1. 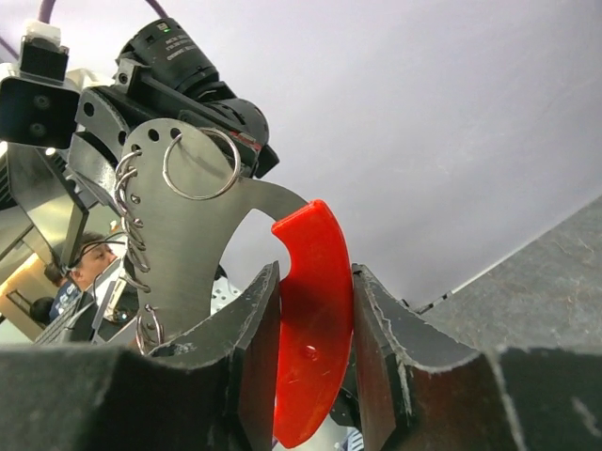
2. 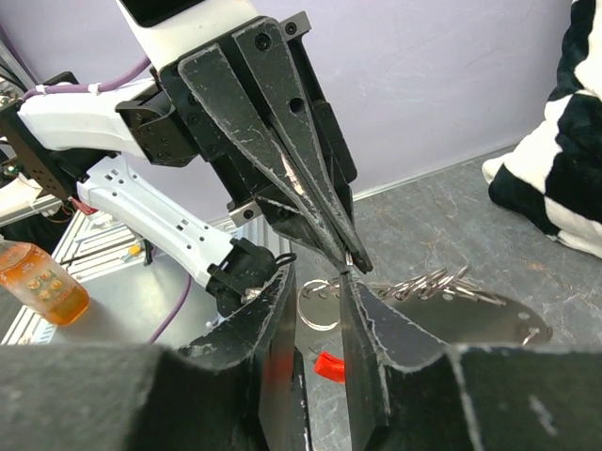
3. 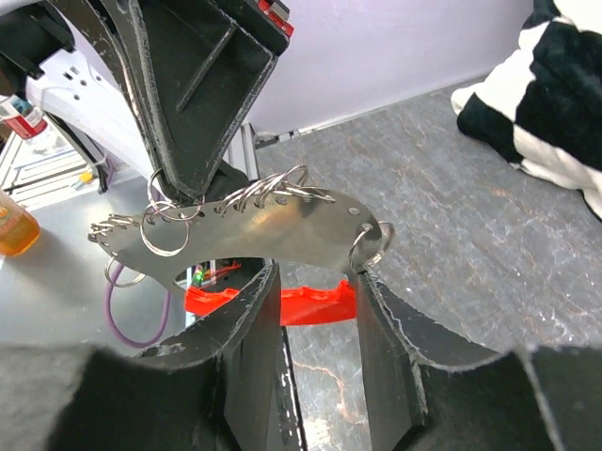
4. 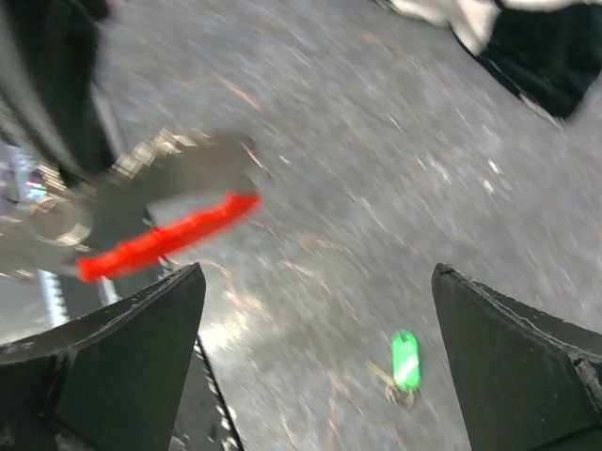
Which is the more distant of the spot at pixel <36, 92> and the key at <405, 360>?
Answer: The key at <405, 360>
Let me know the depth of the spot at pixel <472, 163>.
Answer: 42.5 cm
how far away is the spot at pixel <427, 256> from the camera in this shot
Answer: 39.5 cm
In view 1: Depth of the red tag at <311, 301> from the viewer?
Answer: 12.9 cm
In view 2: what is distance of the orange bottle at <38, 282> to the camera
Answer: 70.3 cm
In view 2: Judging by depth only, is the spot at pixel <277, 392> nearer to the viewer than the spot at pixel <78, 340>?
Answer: Yep
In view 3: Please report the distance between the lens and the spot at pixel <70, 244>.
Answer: 70.9 cm
